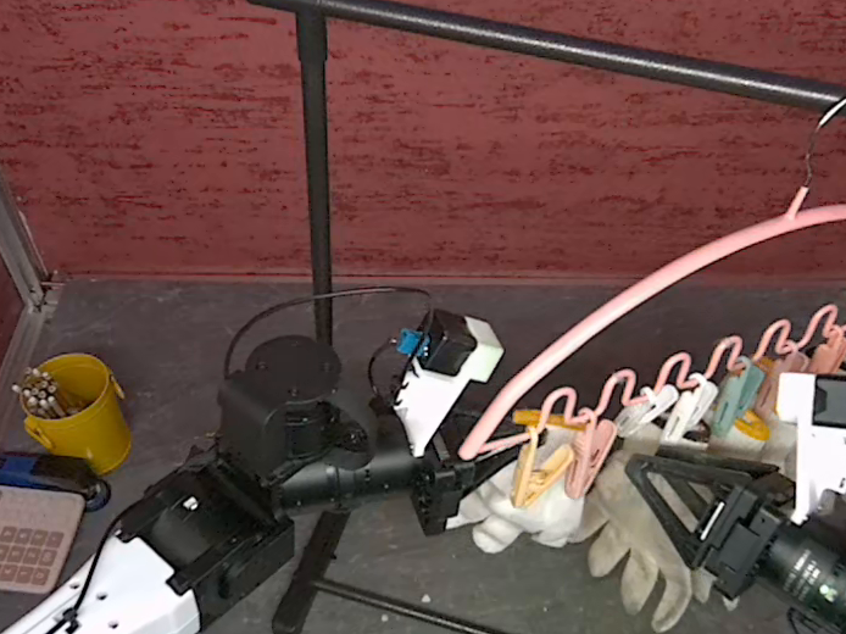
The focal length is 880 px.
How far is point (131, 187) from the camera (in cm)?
114.0
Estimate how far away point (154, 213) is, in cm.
118.1
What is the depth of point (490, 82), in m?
1.014
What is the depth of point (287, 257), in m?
1.237
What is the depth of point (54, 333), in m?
1.189
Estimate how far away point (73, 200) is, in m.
1.164
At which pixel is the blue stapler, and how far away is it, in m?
(67, 476), 0.975 m
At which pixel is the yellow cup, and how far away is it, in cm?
(77, 409), 94.8 cm
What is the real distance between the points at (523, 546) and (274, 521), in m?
0.267
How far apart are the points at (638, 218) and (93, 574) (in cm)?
88.8
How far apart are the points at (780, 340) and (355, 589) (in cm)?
52.2
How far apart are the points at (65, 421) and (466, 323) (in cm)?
56.6
